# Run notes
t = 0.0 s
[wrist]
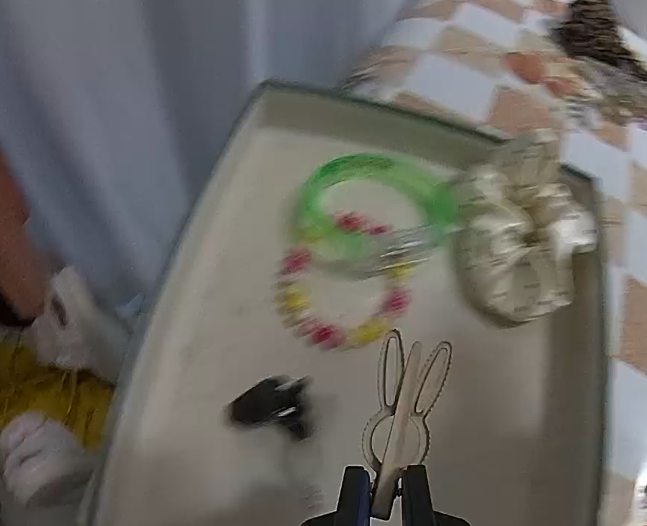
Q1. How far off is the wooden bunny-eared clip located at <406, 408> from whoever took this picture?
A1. 0.139m.

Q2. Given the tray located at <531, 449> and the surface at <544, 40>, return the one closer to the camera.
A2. The tray located at <531, 449>.

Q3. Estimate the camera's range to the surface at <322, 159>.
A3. 0.273m.

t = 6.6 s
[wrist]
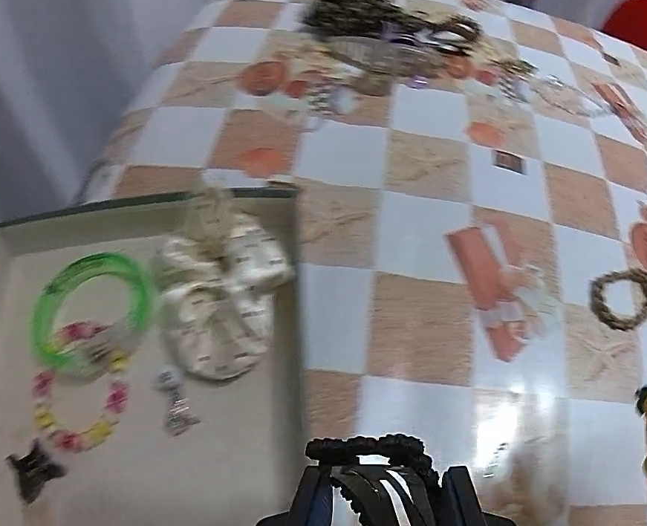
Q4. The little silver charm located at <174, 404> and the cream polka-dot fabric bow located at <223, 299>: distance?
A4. 0.061m.

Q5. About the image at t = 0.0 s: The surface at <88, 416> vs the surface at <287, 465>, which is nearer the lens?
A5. The surface at <287, 465>.

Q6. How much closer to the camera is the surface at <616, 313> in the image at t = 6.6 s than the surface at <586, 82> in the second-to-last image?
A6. 0.095m.

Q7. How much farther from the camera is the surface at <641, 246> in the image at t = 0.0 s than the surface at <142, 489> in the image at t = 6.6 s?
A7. 0.067m.

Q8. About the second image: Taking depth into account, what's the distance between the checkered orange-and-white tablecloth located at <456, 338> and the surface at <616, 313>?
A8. 0.126m.

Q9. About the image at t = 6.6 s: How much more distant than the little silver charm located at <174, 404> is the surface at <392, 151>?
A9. 0.107m.

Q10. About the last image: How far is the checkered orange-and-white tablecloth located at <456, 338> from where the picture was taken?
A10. 0.259m.

